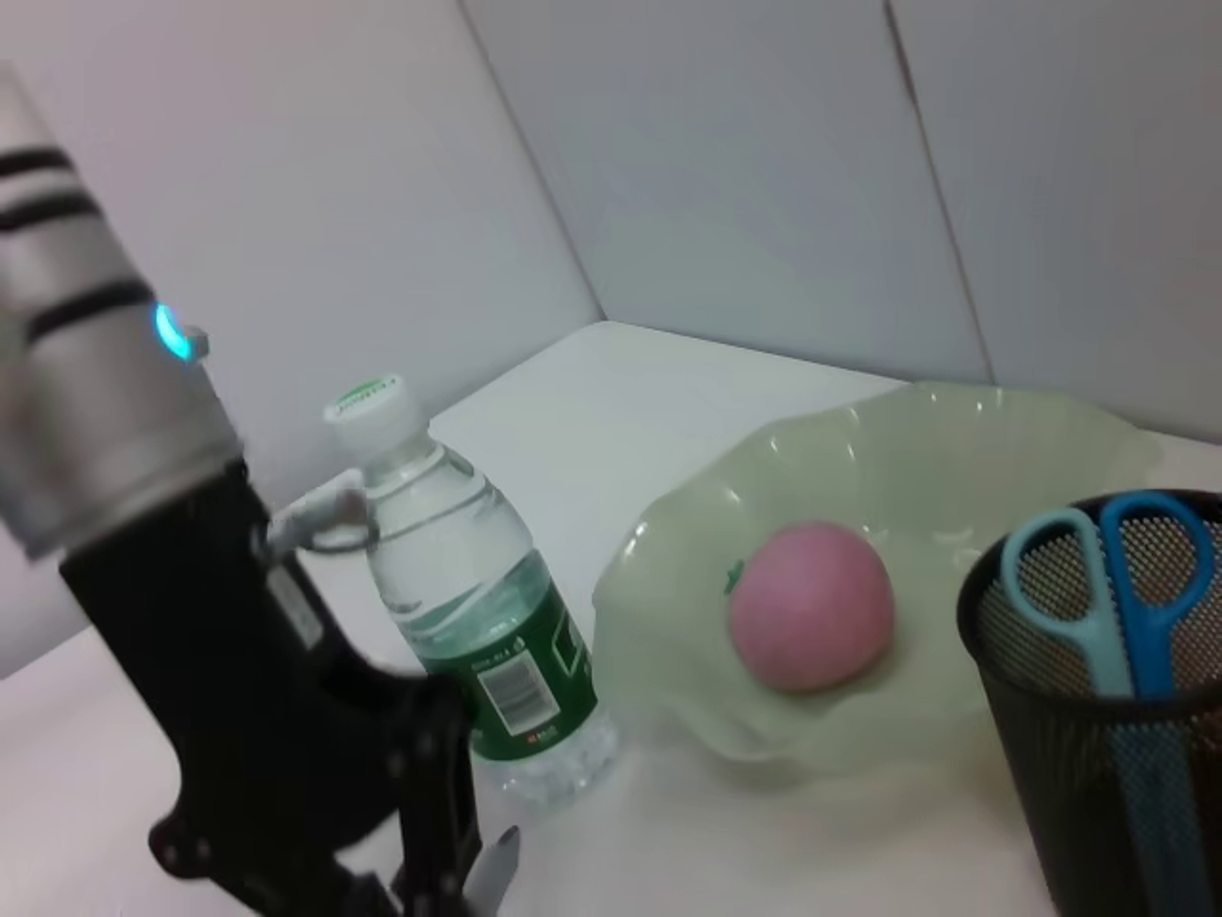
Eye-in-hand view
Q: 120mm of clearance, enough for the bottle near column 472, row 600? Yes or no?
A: Yes
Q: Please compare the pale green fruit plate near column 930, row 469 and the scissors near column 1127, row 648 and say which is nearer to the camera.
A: The scissors
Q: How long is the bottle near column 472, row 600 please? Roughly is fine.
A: About 180mm
